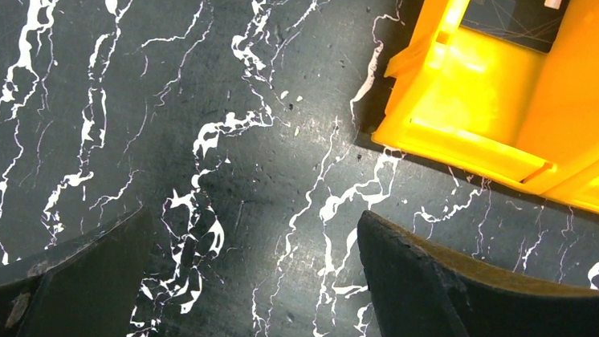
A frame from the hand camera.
Shifting the gripper to the camera's right: is that moving closer to the black plastic card at column 514, row 12?
=> yes
After turning this image 90 degrees to the right, is the orange plastic bin at column 486, row 100 in the top or bottom half?
=> bottom
Swiping the black plastic card at column 514, row 12 toward the gripper: right or left, from the camera's view?
=> left
